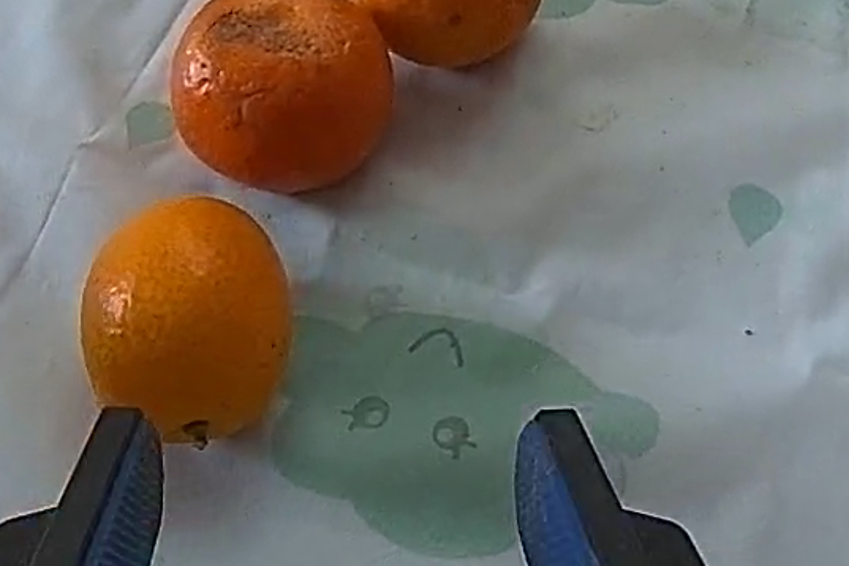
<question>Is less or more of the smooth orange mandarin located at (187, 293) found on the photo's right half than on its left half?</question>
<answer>less</answer>
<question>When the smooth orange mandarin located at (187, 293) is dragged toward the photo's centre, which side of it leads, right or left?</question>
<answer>right</answer>
